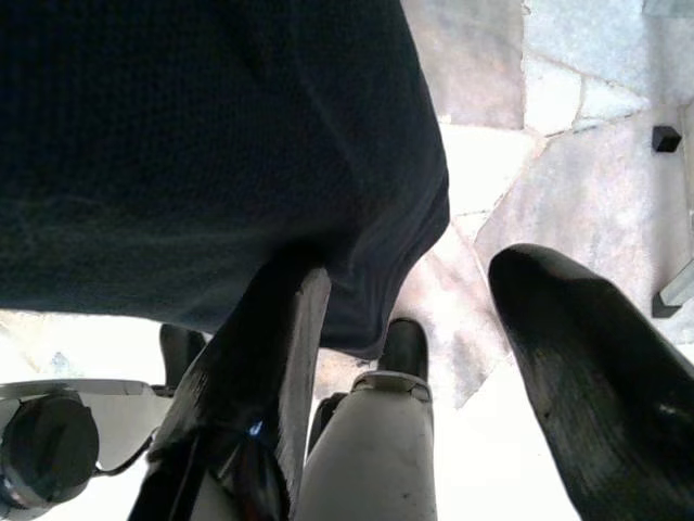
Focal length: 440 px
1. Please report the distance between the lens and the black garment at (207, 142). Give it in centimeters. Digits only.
6.1
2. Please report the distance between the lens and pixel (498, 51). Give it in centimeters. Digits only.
61.8
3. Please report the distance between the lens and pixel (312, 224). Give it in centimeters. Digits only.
9.0
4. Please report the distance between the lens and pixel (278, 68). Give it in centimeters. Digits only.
6.6
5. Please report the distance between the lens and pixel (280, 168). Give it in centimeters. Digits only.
7.3
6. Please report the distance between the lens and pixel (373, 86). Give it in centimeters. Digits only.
8.6
